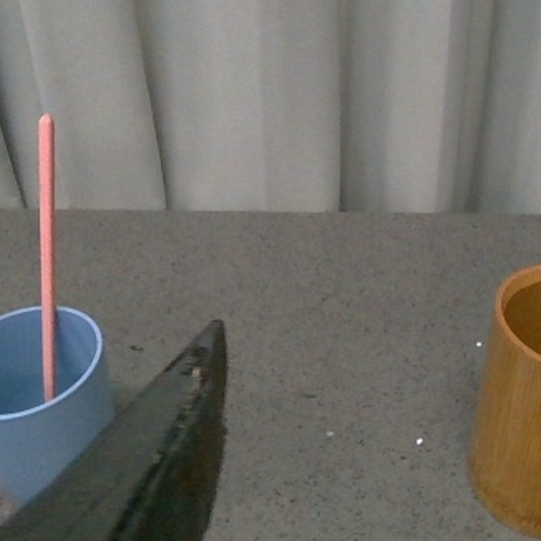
After going 0.1 m forward, am I still short of the pink chopstick? Answer: Yes.
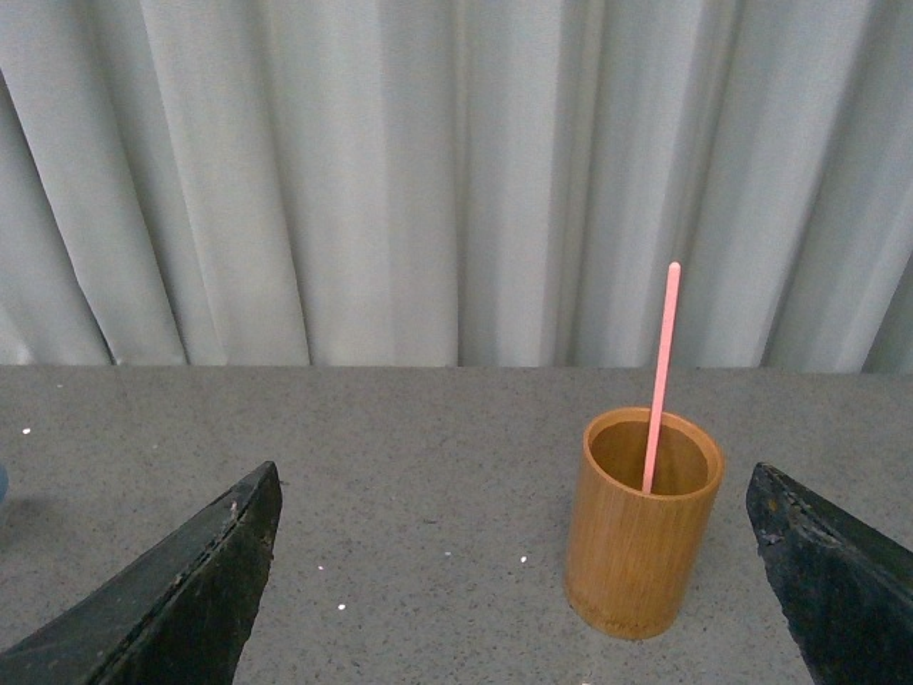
After going 0.3 m forward, am I still short of the bamboo holder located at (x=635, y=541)? Answer: No.
